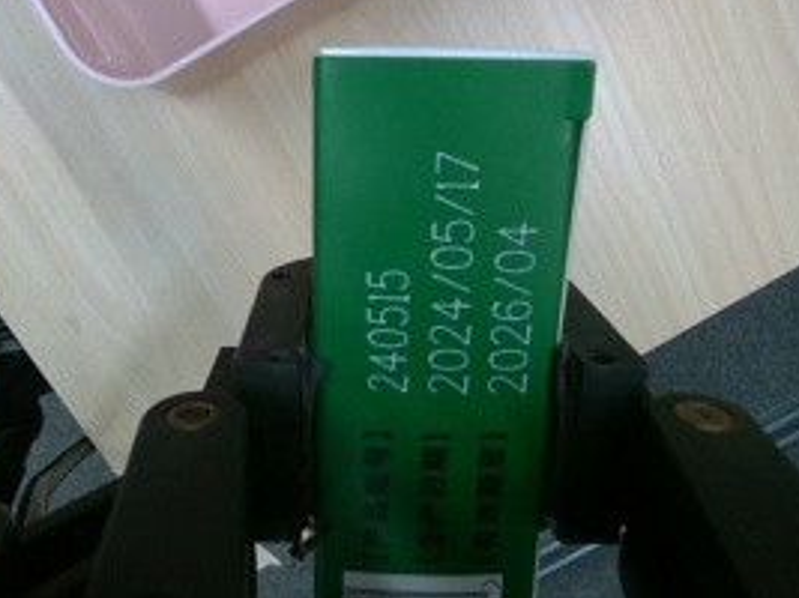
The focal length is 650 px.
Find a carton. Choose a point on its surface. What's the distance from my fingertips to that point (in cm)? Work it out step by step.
Where the fingertips would meet: at (403, 309), depth ≈ 11.2 cm
Carton: at (447, 303), depth ≈ 7.4 cm
Forward = object depth - fingertip depth = 7.4 - 11.2 = -3.8 cm
Right of the fingertips ≈ 0.2 cm
Down from the fingertips ≈ -0.3 cm
Straight-line distance = √(forward² + right² + down²) = √((-3.8)² + 0.2² + (-0.3)²) = 3.8 cm
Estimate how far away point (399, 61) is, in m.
0.066
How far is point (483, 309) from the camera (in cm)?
7.4
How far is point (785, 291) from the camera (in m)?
1.098
